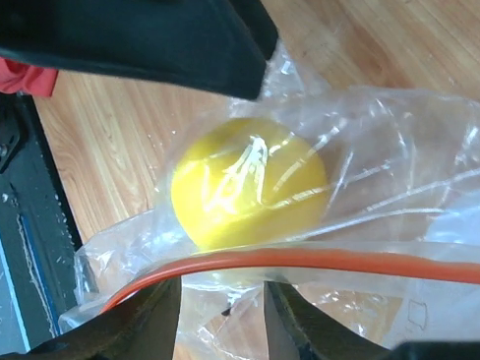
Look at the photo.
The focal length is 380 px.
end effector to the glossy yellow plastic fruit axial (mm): 36
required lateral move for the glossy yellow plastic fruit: right
